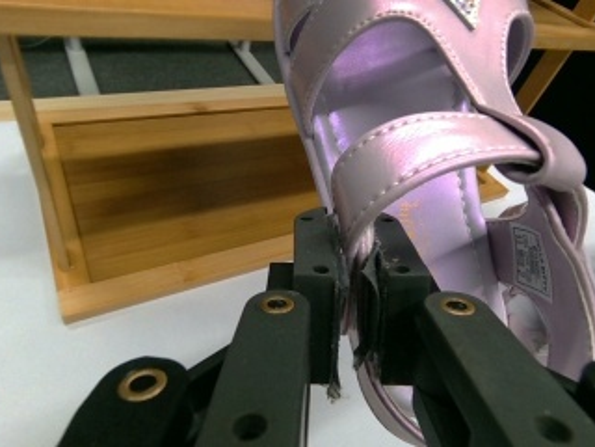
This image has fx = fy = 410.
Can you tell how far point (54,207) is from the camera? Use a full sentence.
Relative to the camera, point (54,207) sits at a depth of 24.0 centimeters.
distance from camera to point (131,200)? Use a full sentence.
Point (131,200) has a depth from the camera of 33.6 centimeters.
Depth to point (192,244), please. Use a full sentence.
The camera is separated from point (192,244) by 31.9 centimeters.
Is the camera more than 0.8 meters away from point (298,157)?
no
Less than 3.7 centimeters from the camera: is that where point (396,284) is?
no
